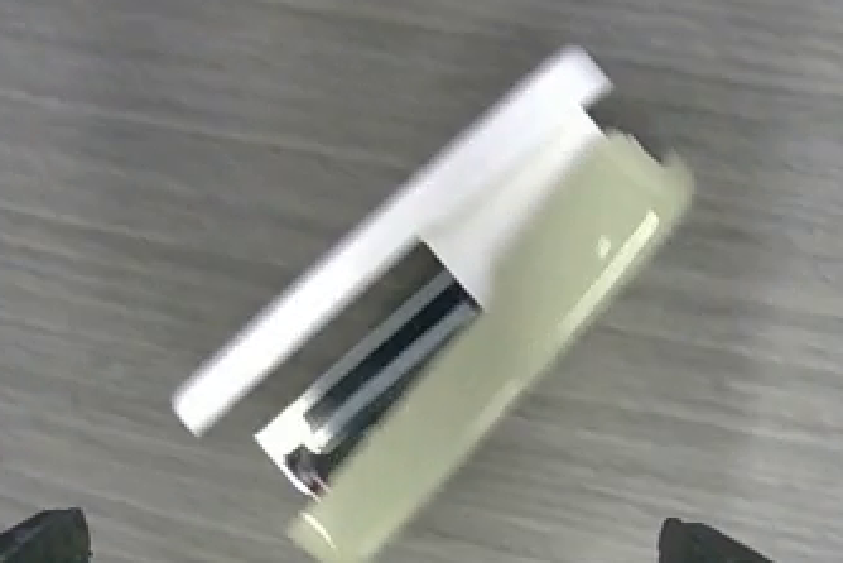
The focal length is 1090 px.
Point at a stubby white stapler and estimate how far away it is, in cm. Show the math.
Pixel: (541, 208)
Edges: (281, 467), (626, 137)
Size in the image = sqrt((626 - 281)**2 + (467 - 137)**2) = 477 px
Real size ~ 9.4 cm
Distance from the camera = focal length * real size / size in the image = 1090 * 9.4 / 477 = 21.5 cm
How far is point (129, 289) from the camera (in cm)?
24.2
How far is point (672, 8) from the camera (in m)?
0.213
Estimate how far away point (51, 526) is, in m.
0.136
